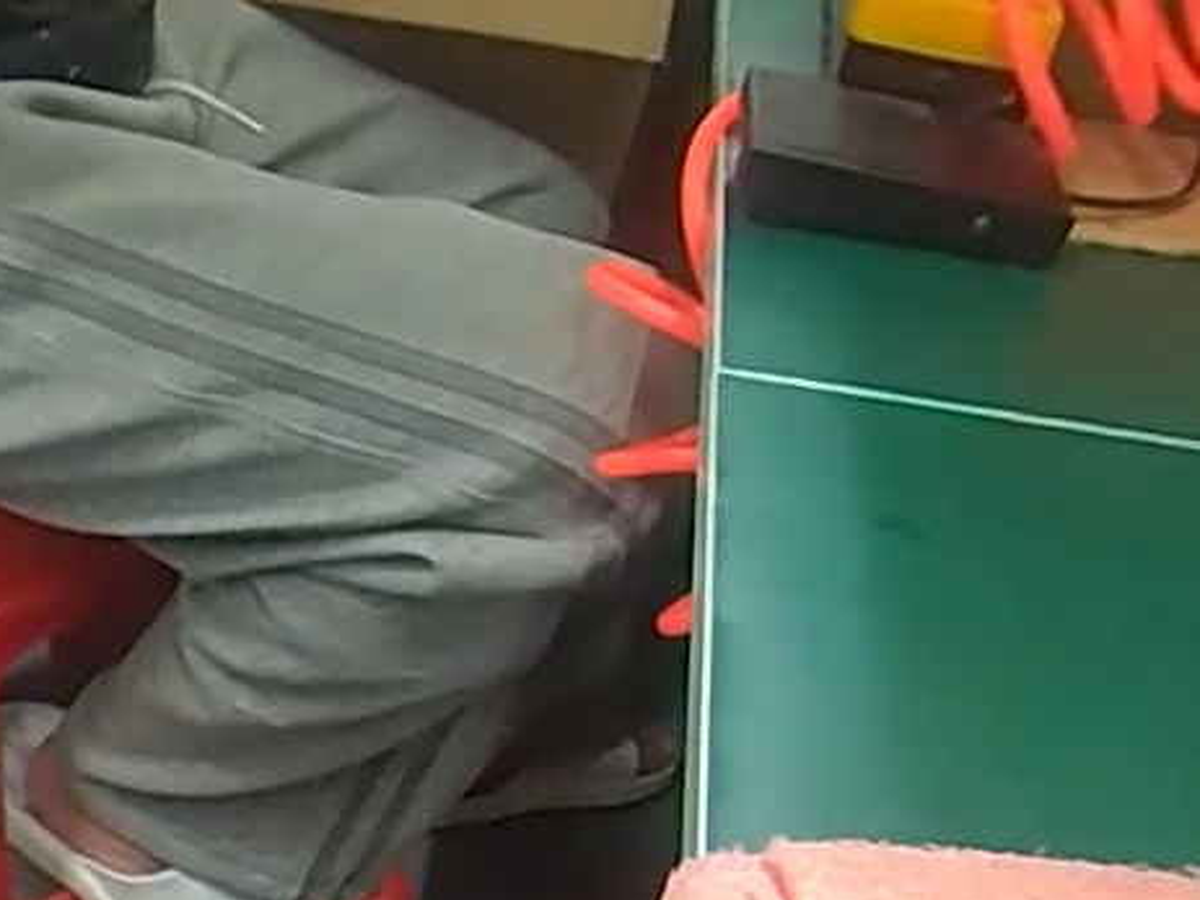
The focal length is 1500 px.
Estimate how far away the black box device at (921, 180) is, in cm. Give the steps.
Edges: (738, 153), (1069, 206)
True span ≈ 10.9 cm
Span in pixels = sqrt((1069 - 738)^2 + (206 - 153)^2) = 335 px
Depth = focal length * true span / span in pixels = 1500 * 10.9 / 335 = 48.8 cm
